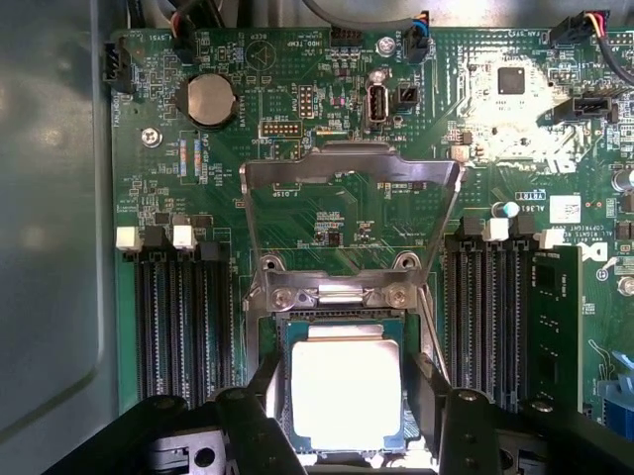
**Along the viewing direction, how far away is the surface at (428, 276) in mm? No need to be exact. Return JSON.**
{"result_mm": 159}

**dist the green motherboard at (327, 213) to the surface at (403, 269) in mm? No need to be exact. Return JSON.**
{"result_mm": 38}

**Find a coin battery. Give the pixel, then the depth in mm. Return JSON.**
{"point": [210, 98], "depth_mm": 152}

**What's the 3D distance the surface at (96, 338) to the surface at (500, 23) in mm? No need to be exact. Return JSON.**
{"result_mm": 215}

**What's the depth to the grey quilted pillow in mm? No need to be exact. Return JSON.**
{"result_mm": null}

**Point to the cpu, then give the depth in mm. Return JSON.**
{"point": [344, 394], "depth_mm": 141}

